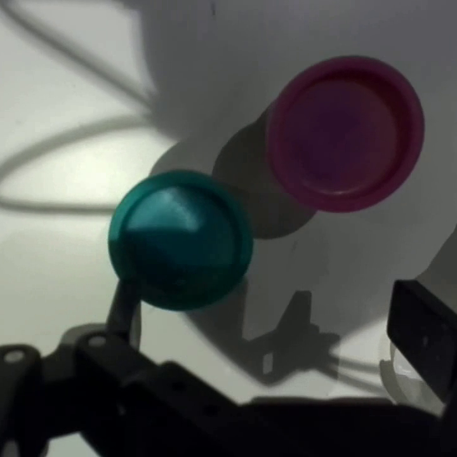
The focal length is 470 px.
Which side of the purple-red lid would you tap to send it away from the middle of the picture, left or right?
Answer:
left
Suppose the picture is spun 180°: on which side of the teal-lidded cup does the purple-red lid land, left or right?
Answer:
left
